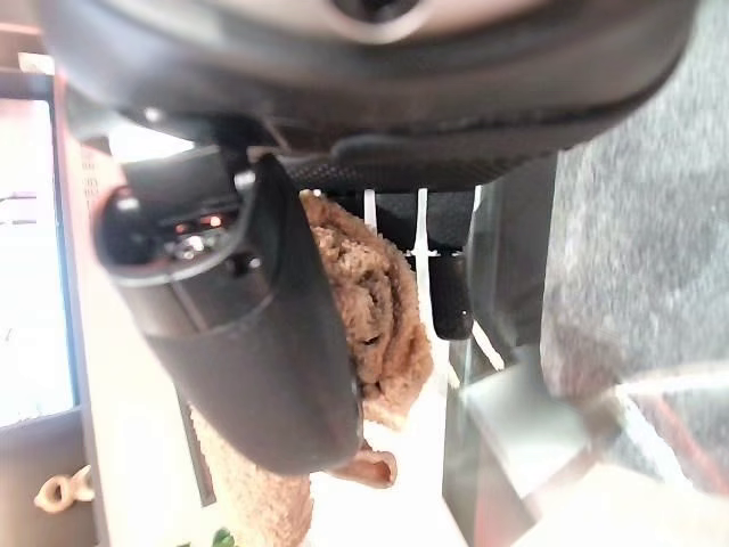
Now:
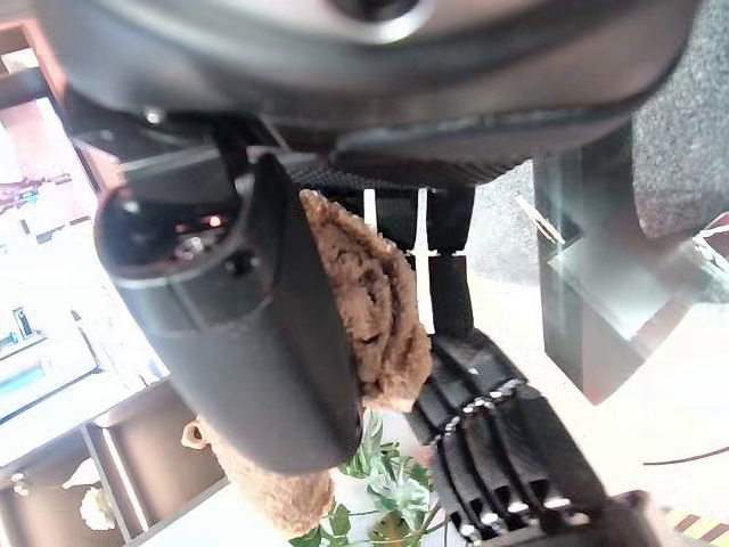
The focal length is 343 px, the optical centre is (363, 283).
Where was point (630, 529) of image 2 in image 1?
out of view
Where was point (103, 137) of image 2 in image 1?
on the gripper
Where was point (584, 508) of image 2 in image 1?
out of view
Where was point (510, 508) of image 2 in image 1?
out of view
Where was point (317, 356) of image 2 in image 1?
on the gripper
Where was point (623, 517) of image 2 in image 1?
out of view
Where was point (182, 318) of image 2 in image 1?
on the gripper
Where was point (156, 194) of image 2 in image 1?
on the gripper
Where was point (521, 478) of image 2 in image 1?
out of view
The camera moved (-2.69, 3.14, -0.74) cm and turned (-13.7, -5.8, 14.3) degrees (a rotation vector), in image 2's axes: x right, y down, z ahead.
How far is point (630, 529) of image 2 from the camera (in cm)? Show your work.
In image 1: out of view, so can't triangulate
Depth by eye ≈ 11.2 cm
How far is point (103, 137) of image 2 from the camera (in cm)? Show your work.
In image 1: it moves with the camera, so can't triangulate
Depth by eye ≈ 5.1 cm
